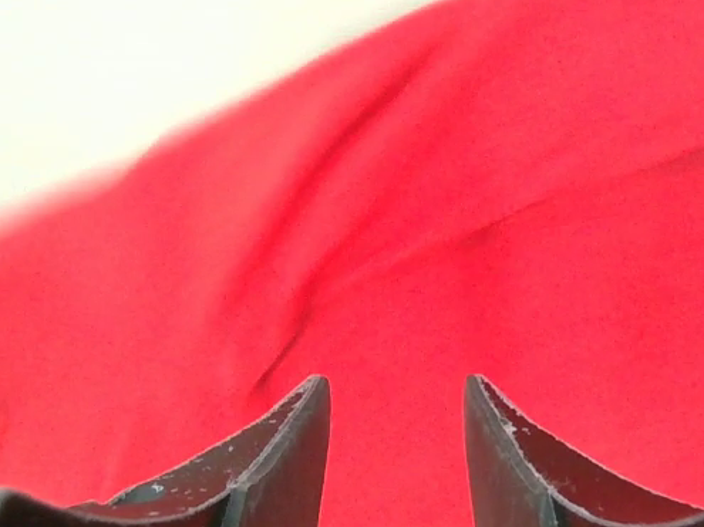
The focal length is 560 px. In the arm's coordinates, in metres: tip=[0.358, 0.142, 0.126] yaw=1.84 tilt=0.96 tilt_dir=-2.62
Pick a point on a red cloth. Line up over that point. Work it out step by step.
Red cloth: at (575, 185)
Going straight down, the gripper lands at: (480, 365)
Gap right in the image: about 0.042 m
Gap up in the image: about 0.078 m
Image right, in the arm's axes = (cos(yaw), sin(yaw)) = (cos(1.84), sin(1.84)) = (-0.266, 0.964)
Image up, in the arm's axes = (-sin(yaw), cos(yaw)) = (-0.964, -0.266)
Move = gap right * image right + gap up * image up = 0.042 * (-0.266, 0.964) + 0.078 * (-0.964, -0.266) = (-0.086, 0.020) m
Target = tip + move = (0.358, 0.142) + (-0.086, 0.020) = (0.272, 0.162) m
Length of the move = sqrt((-0.086)^2 + 0.020^2) = 0.088 m
Lined up before the move (within 0.02 m)? 0.088 >= 0.02, so no
